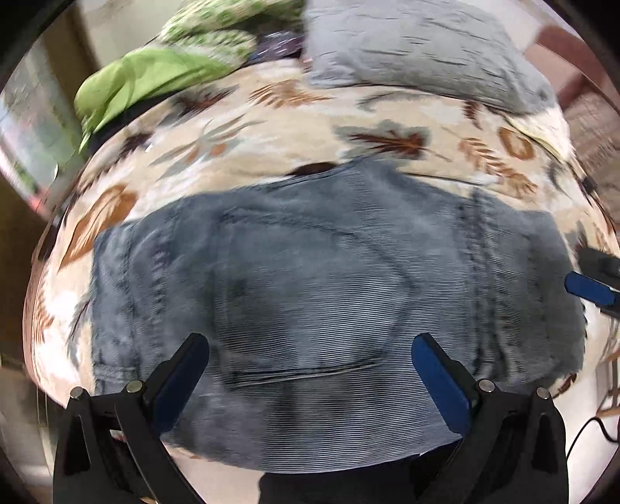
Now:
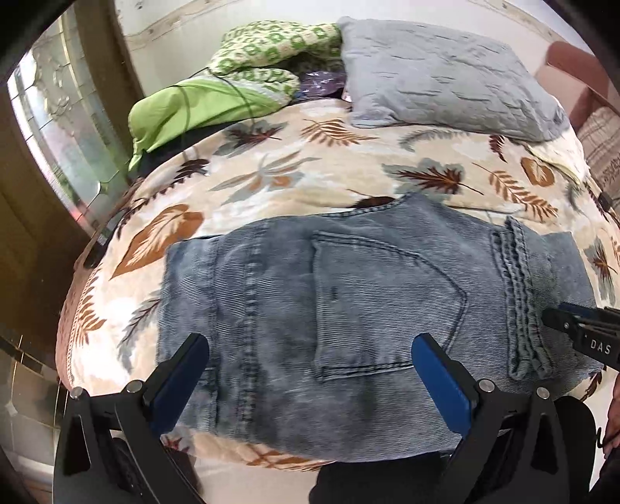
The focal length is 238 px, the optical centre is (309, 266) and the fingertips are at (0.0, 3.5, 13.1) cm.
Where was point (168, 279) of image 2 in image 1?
[94, 273]
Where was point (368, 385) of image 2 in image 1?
[286, 393]
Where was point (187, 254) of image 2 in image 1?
[109, 244]
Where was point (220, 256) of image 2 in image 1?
[133, 246]
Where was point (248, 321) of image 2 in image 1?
[156, 320]
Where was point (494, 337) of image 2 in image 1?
[449, 335]
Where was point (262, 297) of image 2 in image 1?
[168, 293]
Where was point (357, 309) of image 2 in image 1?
[270, 307]
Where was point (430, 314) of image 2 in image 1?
[366, 310]
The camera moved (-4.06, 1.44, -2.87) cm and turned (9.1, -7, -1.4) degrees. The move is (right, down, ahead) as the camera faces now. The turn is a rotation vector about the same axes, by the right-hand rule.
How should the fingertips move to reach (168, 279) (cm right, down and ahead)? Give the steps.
Match in image 1: (94, 273)
Lens distortion: too large to triangulate
Depth ≈ 19.9 cm
Right of the camera ≈ -13.4 cm
Down from the camera ≈ 1.2 cm
From the fingertips = (right, down, depth) - fingertips = (-13.4, 1.2, 19.9) - (0.0, 3.5, 13.1) = (-13.4, -2.3, 6.8) cm
If I closed now, would that point be between the fingertips? no
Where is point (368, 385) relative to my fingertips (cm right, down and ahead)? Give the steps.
Match in image 1: (286, 393)
Lens distortion: noticeable, but triangulation still works here
With the camera's turn undone = (286, 393) rotated by (-9.1, 7, 1.4) degrees = (310, 445)
Shift in y = 445 - 385 = 60 px
Pixels from centre = 445 - 266 = 179 px
Depth = (focal length × move down - pixels from centre × move ahead) / shift = (238 × 1.44 - 179 × (-2.87)) / 60 = (342.72 - (-513.73)) / 60 = 856.45 / 60 = 14.3 cm
Right of the camera ≈ 4.0 cm
Down from the camera ≈ 8.0 cm
From the fingertips = (right, down, depth) - fingertips = (4.0, 8.0, 14.3) - (0.0, 3.5, 13.1) = (4.0, 4.5, 1.2) cm
If I closed now, would that point be between the fingertips? no
